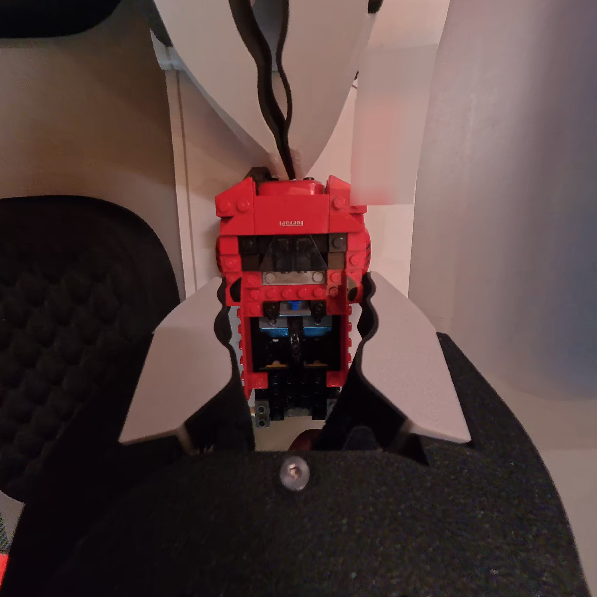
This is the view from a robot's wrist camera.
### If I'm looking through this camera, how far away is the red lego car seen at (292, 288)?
13.0 cm

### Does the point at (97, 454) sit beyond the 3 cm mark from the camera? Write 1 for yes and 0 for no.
1

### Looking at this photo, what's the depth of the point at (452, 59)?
12.4 cm

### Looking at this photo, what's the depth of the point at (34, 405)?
14.2 cm

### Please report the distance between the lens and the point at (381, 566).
3.9 cm

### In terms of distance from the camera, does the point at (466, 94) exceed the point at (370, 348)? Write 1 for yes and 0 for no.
1

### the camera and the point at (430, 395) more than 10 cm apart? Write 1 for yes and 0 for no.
0

